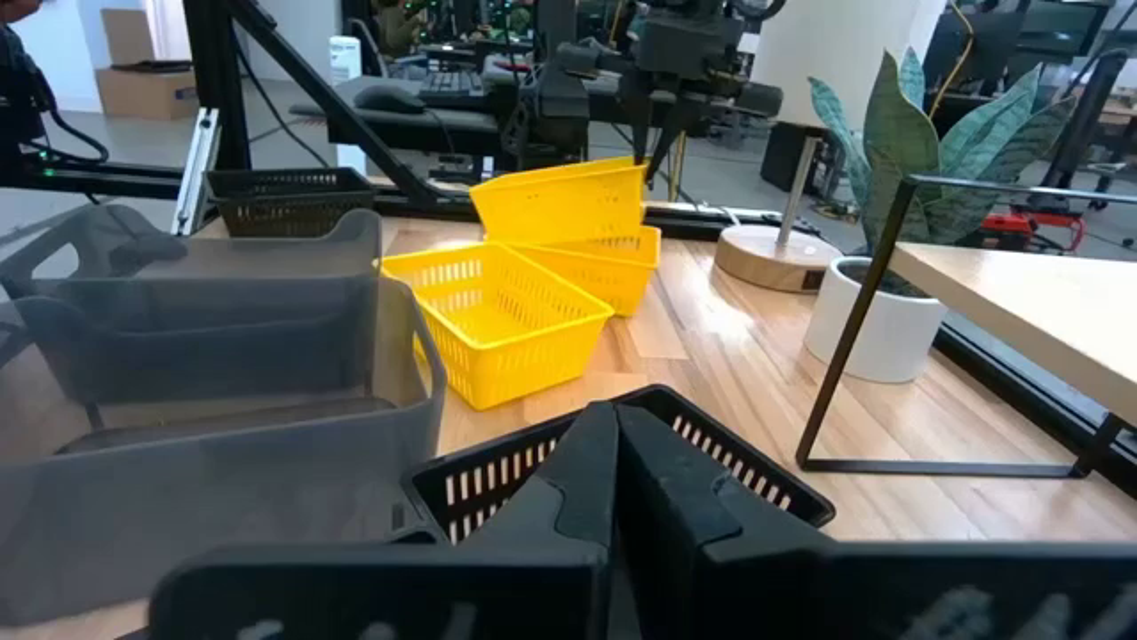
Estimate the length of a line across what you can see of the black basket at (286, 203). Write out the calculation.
Real size ≈ 17.2 cm
Edges: (214, 203), (373, 203)
Size in the image = 373 - 214 = 159 px
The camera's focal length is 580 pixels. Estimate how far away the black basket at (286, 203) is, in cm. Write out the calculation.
Distance from the camera = focal length * real size / size in the image = 580 * 17.2 / 159 = 62.7 cm
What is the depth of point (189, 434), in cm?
33.9
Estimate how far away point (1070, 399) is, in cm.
42.7
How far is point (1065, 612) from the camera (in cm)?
3.7
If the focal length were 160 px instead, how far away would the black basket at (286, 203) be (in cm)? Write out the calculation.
Distance from the camera = focal length * real size / size in the image = 160 * 17.2 / 159 = 17.3 cm
